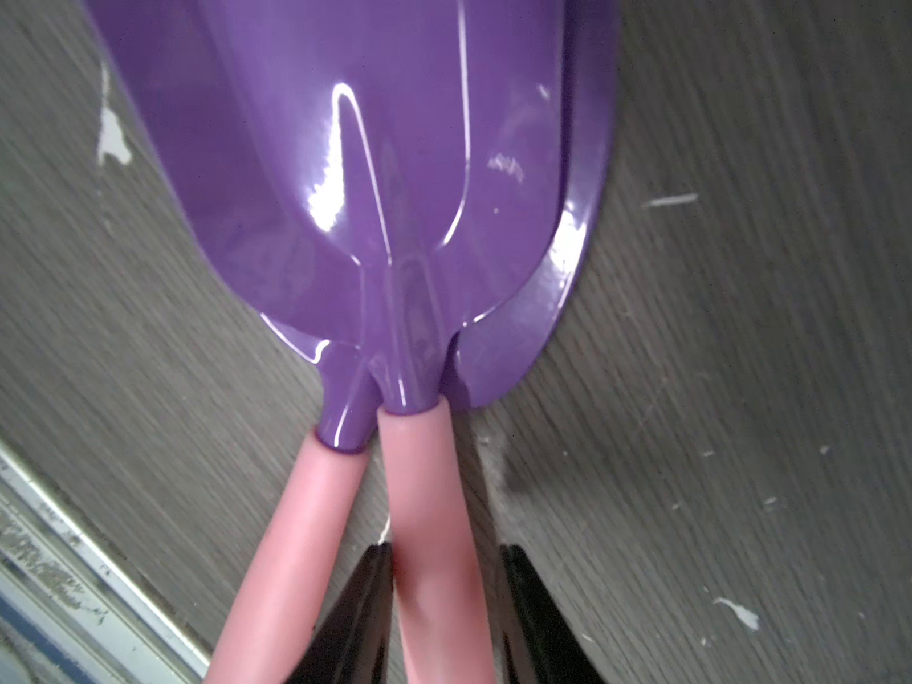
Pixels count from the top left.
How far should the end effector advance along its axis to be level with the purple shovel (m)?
0.018m.
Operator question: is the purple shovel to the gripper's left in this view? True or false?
True.
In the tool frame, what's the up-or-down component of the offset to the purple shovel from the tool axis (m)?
0.087m up.
